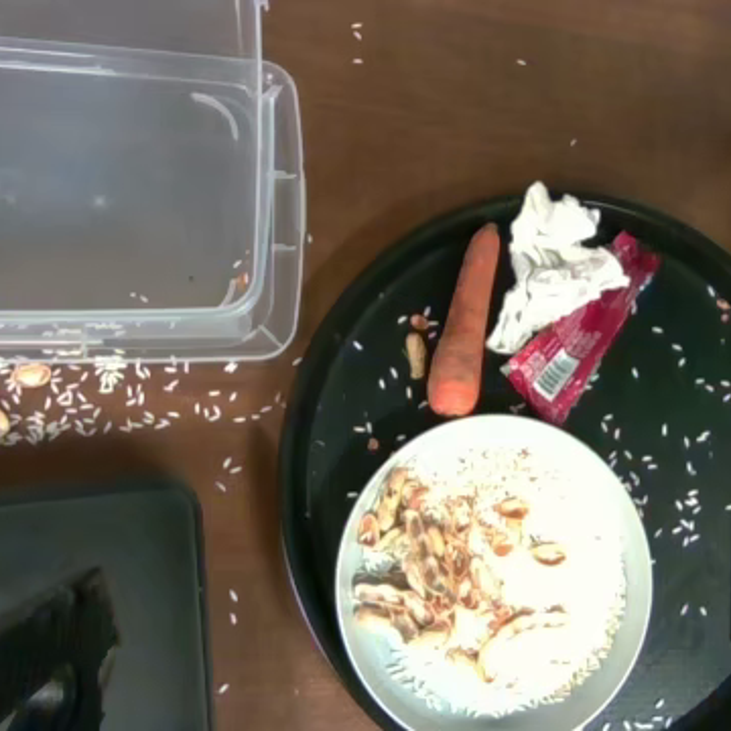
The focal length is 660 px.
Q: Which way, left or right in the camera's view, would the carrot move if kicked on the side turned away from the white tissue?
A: Right
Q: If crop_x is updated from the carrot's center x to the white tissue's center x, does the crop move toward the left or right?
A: Right
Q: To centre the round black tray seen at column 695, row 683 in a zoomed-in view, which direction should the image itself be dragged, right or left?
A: Left
